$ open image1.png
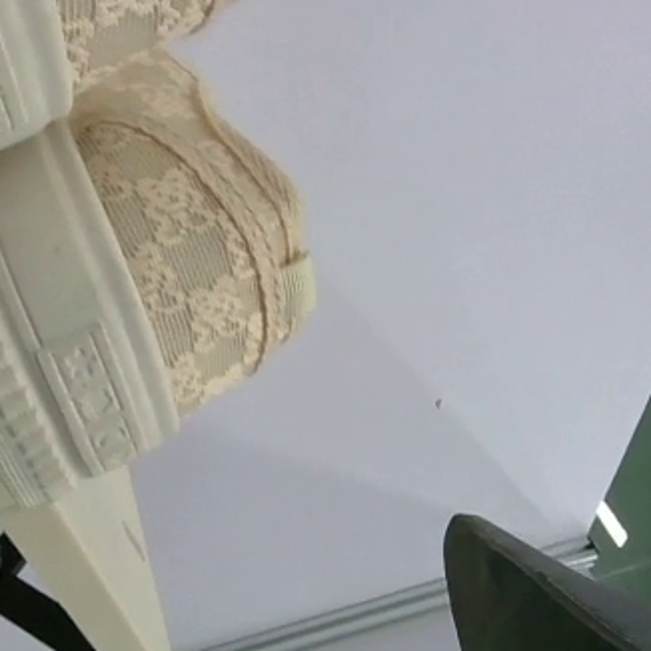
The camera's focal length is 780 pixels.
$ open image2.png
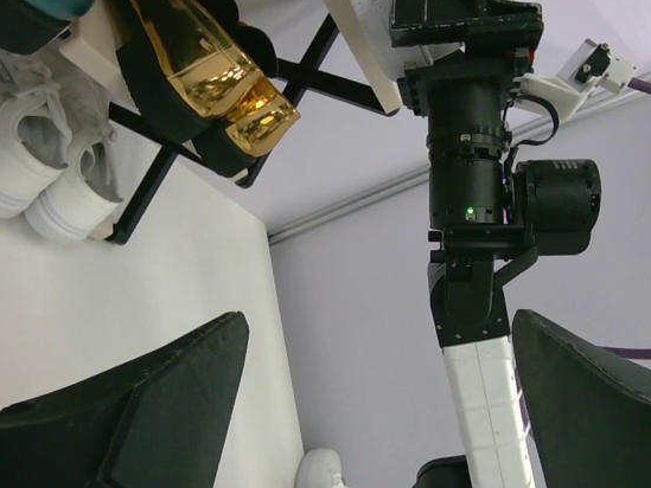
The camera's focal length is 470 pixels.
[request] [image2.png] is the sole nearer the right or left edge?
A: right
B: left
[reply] B
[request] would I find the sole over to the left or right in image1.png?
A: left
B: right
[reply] A
